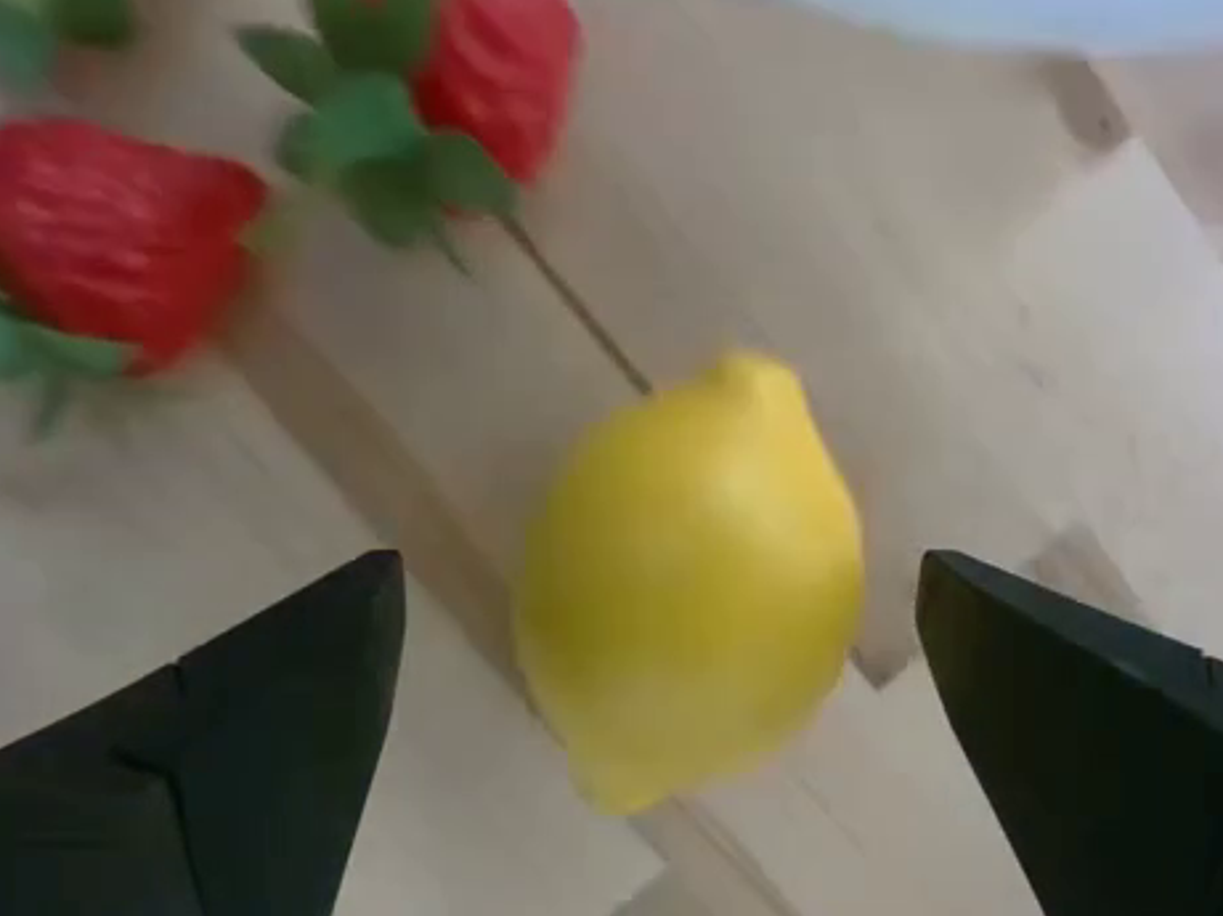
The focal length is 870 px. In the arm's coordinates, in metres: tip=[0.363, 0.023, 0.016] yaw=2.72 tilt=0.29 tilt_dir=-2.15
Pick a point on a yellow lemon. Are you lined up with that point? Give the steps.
Yellow lemon: at (691, 593)
Spot straight below the gripper: (691, 588)
Gap right in the picture ~ -0.001 m
Gap up in the picture ~ 0.001 m
Picture right, in the arm's axes = (cos(yaw), sin(yaw)) = (cos(2.72), sin(2.72)) = (-0.912, 0.409)
Picture up, in the arm's axes = (-sin(yaw), cos(yaw)) = (-0.409, -0.912)
Move = gap right * picture right + gap up * picture up = -0.001 * (-0.912, 0.409) + 0.001 * (-0.409, -0.912) = (0.001, -0.001) m
Target = tip + move = (0.363, 0.023) + (0.001, -0.001) = (0.364, 0.022) m
Length of the move = sqrt(0.001**2 + (-0.001)**2) = 0.001 m
Lined up (within 0.02 m)? 0.001 < 0.02, so yes
